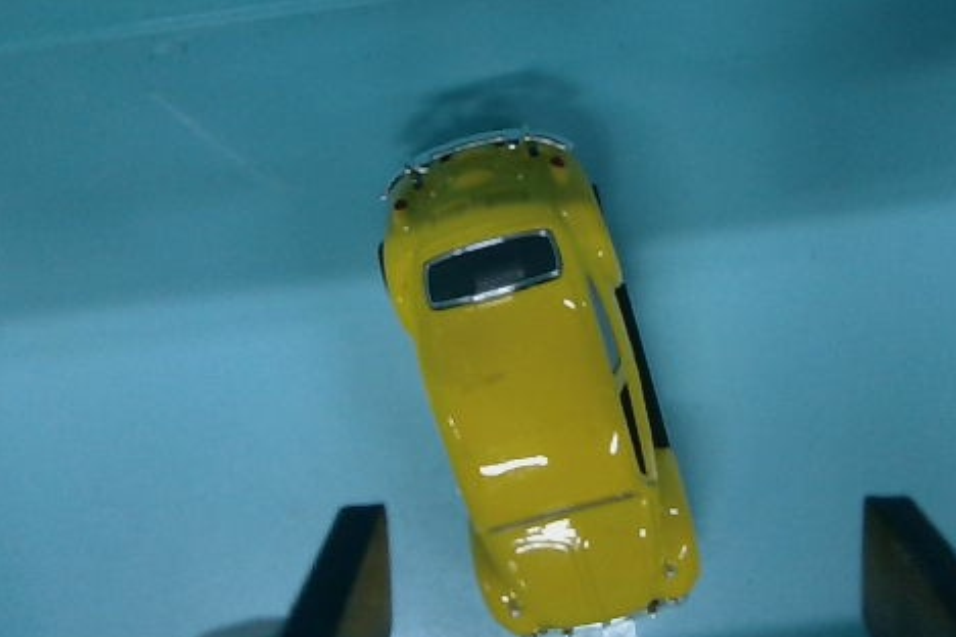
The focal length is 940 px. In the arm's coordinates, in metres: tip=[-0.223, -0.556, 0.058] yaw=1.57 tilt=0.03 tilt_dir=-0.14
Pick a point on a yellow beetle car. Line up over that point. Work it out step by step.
Yellow beetle car: at (530, 407)
Going straight down, the gripper lands at: (615, 481)
Gap right in the picture ≈ -0.016 m
Gap up in the picture ≈ 0.017 m
Picture right, in the arm's axes = (cos(yaw), sin(yaw)) = (cos(1.57), sin(1.57)) = (0.001, 1.000)
Picture up, in the arm's axes = (-sin(yaw), cos(yaw)) = (-1.000, 0.001)
Move = gap right × picture right + gap up × picture up = -0.016 × (0.001, 1.000) + 0.017 × (-1.000, 0.001) = (-0.017, -0.016) m
New position = tip + move = (-0.223, -0.556) + (-0.017, -0.016) = (-0.240, -0.572) m
Length of the move = √((-0.017)² + (-0.016)²) = 0.023 m
Lined up already (within 0.02 m)? 0.023 ≥ 0.02, so no
